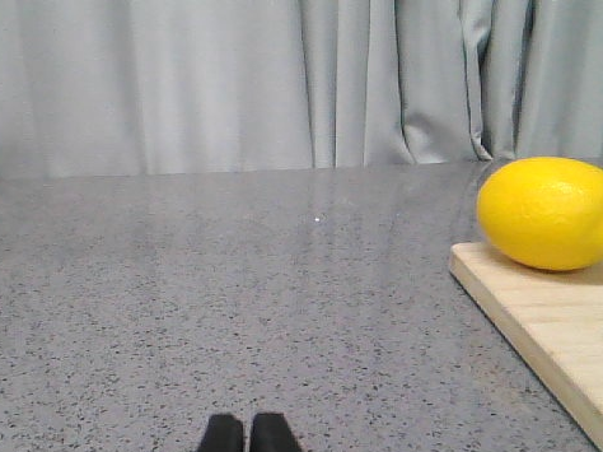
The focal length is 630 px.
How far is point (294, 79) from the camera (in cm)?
70.3
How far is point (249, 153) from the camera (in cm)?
73.2
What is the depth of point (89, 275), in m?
0.447
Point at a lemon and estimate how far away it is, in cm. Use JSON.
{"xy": [556, 213], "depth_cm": 33.9}
